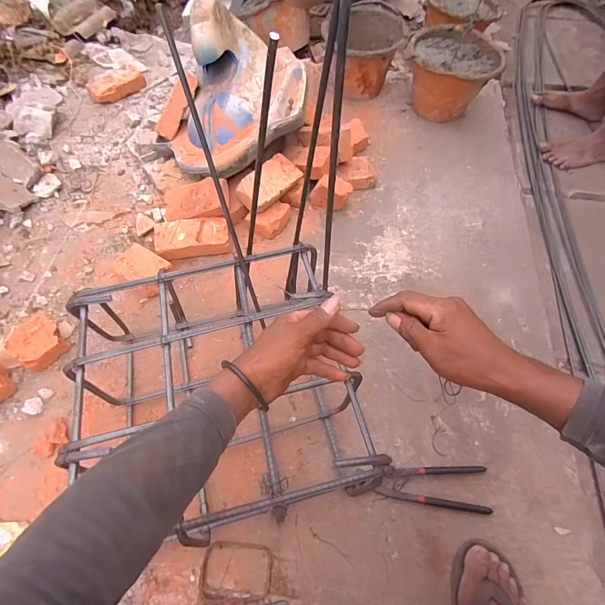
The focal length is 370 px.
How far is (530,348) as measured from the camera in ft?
2.44

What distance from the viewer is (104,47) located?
1193mm

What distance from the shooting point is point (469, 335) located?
32.8 cm

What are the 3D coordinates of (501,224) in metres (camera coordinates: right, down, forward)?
(0.496, -0.194, 0.917)

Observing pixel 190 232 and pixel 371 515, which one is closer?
pixel 371 515

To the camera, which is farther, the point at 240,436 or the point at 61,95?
the point at 61,95

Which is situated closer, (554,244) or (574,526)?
(574,526)

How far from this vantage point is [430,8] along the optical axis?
3.866ft

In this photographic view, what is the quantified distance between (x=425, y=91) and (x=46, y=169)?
3.428 feet

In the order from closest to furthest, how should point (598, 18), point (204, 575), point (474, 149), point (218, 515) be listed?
point (218, 515)
point (204, 575)
point (474, 149)
point (598, 18)

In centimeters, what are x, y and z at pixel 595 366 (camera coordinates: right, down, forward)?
(71.9, 15.7, 90.2)

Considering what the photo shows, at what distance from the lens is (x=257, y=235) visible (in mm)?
865

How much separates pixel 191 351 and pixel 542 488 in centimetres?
66.7

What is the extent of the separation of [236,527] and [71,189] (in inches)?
33.78

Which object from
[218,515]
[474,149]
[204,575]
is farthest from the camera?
[474,149]

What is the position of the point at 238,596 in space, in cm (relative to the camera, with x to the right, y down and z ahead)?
(-9.3, 43.3, 54.1)

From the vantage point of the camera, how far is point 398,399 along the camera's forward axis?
27.53 inches

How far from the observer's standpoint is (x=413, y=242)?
0.89 m

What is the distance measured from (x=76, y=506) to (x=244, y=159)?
73.5cm

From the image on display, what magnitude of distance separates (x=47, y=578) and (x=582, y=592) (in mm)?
720

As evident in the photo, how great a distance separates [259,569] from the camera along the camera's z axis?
558 mm

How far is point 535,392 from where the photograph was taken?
0.31 meters

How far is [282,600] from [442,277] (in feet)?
2.21
